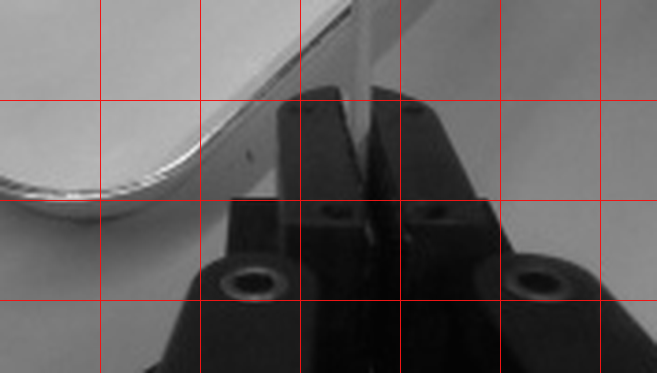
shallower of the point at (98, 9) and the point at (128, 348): The point at (128, 348).
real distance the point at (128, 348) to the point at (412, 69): 3.6 inches.
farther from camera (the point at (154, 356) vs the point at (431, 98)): The point at (431, 98).
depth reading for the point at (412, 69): 7.4 inches.
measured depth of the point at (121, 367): 5.5 inches.
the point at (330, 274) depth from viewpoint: 3.2 inches.
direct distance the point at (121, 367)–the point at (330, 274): 2.8 inches.
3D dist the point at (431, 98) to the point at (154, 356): 3.3 inches.
